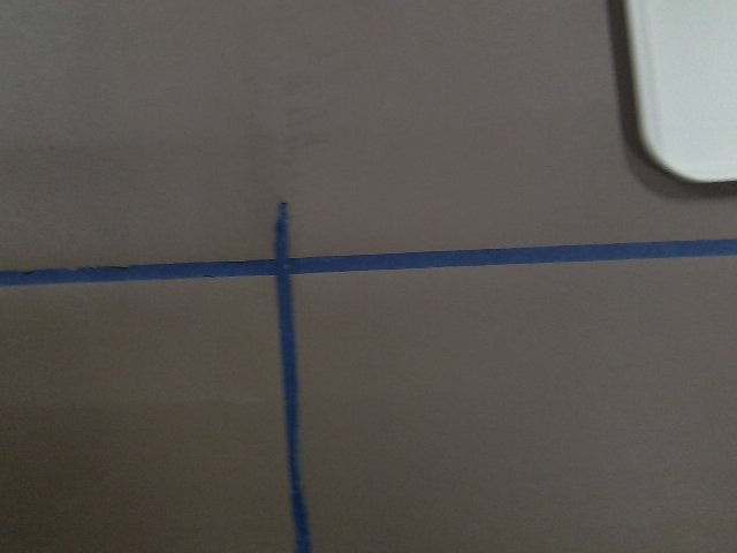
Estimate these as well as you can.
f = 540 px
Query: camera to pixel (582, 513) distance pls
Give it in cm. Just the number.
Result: 31.7
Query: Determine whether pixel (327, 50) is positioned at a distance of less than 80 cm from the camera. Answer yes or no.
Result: Yes.
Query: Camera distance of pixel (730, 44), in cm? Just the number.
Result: 31.8
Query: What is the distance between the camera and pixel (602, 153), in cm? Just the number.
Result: 32.0
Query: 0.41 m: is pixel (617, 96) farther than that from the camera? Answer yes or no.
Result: No.
